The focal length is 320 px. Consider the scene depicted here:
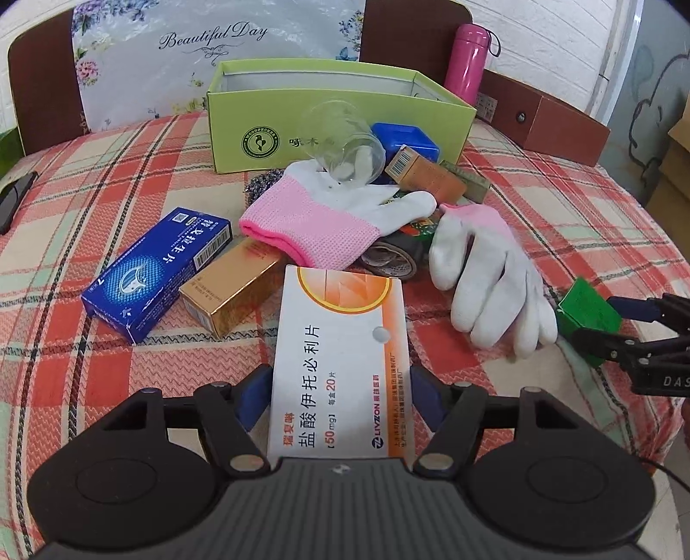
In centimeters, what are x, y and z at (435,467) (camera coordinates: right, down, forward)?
(2.0, 3.7, 5.8)

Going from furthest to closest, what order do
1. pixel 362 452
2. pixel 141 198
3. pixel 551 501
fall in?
pixel 141 198 > pixel 362 452 > pixel 551 501

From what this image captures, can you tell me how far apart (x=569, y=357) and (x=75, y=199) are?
19.26 inches

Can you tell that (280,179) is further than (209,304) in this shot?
Yes

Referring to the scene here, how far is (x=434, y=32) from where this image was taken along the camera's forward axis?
416 mm

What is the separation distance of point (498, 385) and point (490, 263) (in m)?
0.075

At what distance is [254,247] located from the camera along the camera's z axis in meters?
0.192

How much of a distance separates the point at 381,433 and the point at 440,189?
0.225 metres

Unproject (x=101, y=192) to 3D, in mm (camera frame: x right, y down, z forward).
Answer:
(-256, -106, 261)

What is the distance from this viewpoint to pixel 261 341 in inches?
6.95

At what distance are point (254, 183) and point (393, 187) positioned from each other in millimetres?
114

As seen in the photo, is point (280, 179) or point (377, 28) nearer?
point (280, 179)

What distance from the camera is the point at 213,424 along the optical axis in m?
0.074

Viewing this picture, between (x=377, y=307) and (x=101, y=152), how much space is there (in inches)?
17.11

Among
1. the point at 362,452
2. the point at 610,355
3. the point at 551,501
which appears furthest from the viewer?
the point at 610,355

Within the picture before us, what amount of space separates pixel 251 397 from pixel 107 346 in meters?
0.118

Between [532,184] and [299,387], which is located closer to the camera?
[299,387]

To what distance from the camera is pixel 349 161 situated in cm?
27.0

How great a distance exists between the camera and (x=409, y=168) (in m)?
0.243

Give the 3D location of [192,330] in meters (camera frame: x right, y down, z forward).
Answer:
(-0.087, 0.023, 0.175)

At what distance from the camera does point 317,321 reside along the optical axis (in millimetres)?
149

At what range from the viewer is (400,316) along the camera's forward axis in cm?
15.7

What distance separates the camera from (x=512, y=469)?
52 mm
